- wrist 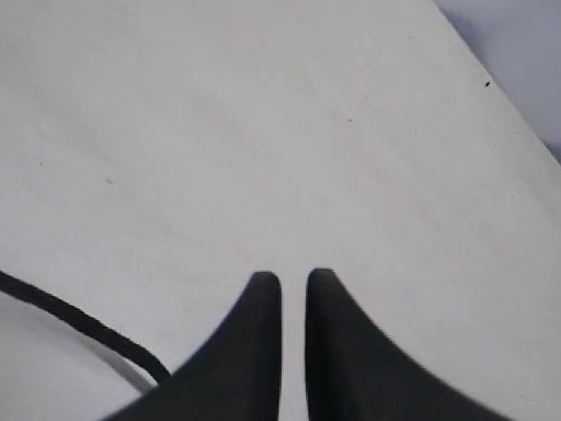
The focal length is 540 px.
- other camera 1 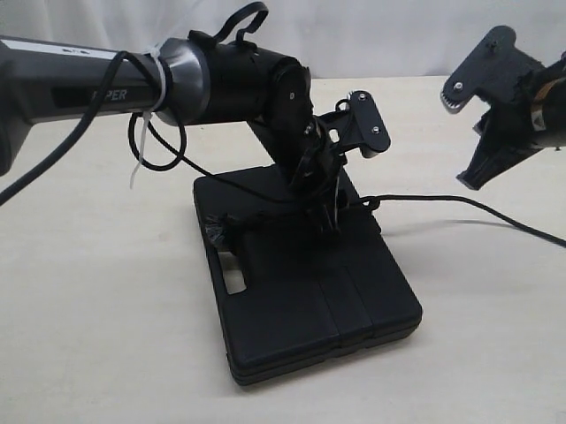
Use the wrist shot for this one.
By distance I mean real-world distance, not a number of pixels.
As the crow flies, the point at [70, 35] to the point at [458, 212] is 321 millimetres.
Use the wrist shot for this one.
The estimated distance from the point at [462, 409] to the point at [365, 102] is 363 millimetres.
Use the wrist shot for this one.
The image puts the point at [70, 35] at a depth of 284 millimetres.
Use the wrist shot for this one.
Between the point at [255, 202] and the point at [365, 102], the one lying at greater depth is the point at [365, 102].
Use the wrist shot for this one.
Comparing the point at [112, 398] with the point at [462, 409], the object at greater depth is the point at [112, 398].
